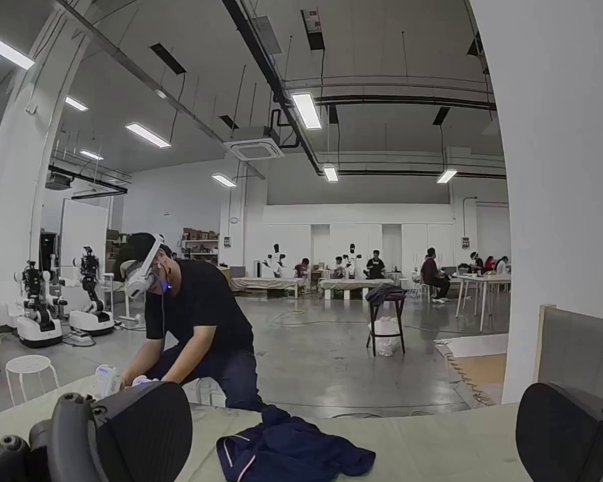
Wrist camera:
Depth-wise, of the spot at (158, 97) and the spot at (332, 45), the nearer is the spot at (332, 45).
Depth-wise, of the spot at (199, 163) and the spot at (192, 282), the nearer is the spot at (192, 282).
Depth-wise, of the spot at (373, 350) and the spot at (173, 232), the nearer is the spot at (373, 350).
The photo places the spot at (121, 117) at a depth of 7.5 m.
